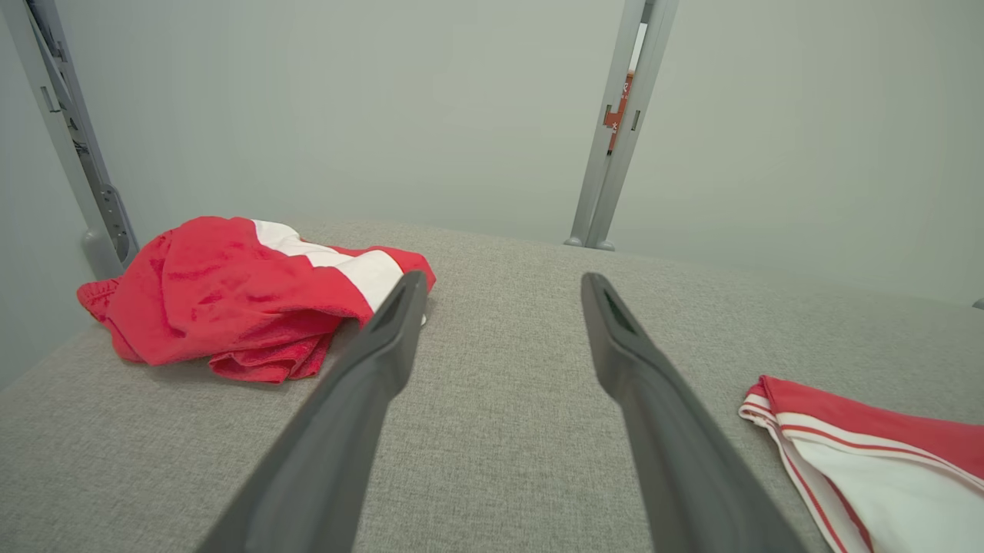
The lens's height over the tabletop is 20.3 centimetres.
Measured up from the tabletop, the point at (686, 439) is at 15.0 centimetres.
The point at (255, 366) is 1.5 centimetres above the tabletop.
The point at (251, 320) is 4.4 centimetres above the tabletop.
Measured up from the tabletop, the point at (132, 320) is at 2.0 centimetres.
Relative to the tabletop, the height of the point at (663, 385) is 14.9 centimetres.
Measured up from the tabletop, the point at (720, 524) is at 15.0 centimetres.
